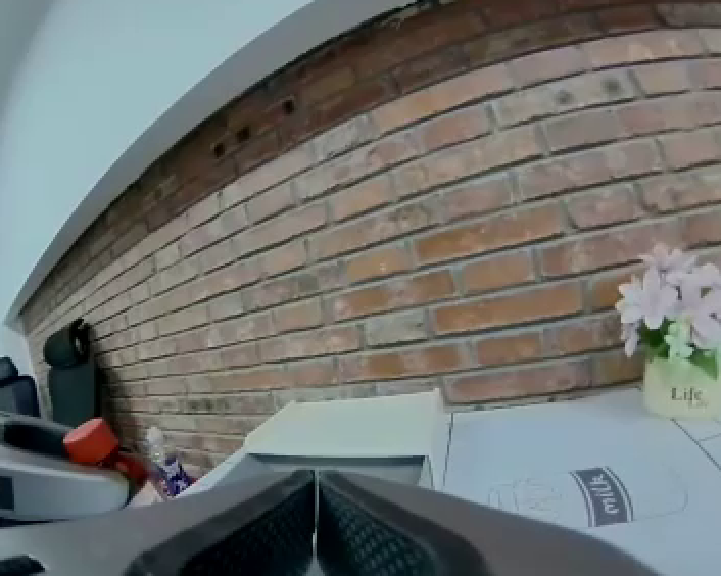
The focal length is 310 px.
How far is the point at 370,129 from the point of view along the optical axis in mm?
521

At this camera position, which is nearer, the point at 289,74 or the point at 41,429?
the point at 41,429

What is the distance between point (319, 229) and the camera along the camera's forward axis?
572 millimetres

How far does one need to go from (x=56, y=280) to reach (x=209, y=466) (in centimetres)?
124.6

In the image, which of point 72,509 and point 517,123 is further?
point 517,123

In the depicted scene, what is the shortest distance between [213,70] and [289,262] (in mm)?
386

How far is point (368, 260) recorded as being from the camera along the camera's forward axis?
0.54 metres

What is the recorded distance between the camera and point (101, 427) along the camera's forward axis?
5.53 inches

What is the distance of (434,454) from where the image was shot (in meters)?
0.30

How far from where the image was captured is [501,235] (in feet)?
1.53

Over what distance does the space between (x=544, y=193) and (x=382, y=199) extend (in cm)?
25.2

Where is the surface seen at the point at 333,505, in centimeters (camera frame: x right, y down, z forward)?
(-0.6, 6.4, 7.8)

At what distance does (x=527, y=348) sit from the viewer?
1.508 feet

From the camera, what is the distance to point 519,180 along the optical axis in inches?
17.68

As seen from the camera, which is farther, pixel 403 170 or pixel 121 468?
pixel 403 170

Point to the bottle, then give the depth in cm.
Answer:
(94, 442), 13.2 cm

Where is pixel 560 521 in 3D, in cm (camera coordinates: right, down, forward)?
(19.1, 20.3, 21.5)

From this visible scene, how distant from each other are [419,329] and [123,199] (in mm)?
954
